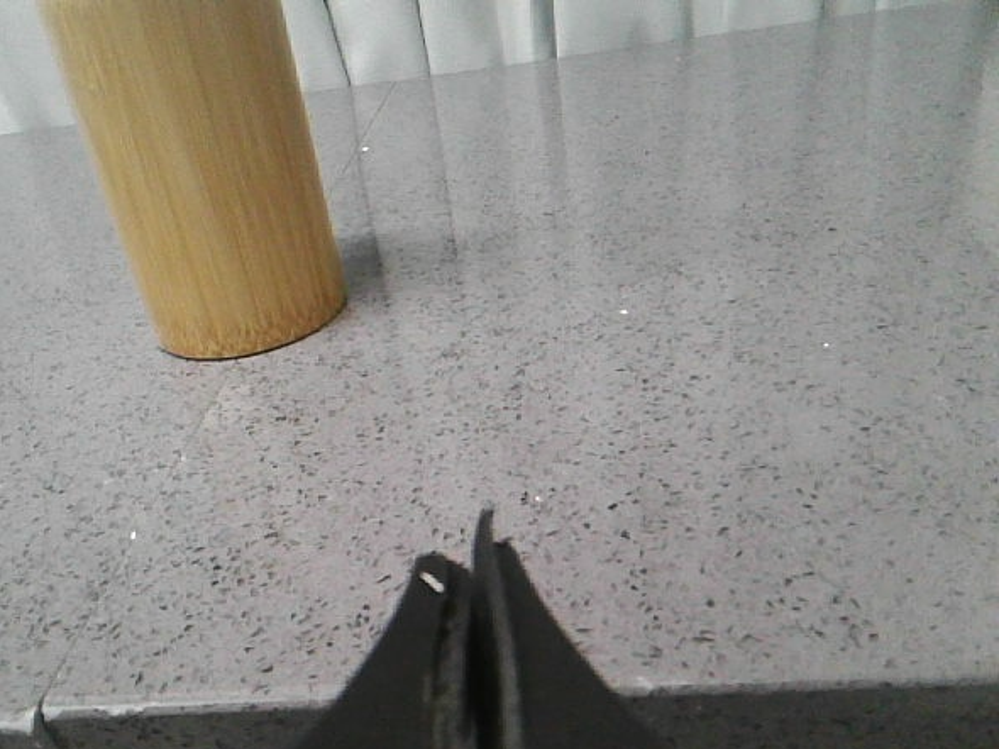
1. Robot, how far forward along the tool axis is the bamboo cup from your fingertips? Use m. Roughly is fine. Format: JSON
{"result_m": 0.20}
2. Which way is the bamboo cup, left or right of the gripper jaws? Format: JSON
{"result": "left"}
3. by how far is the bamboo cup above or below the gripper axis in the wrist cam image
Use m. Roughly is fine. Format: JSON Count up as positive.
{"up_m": 0.04}
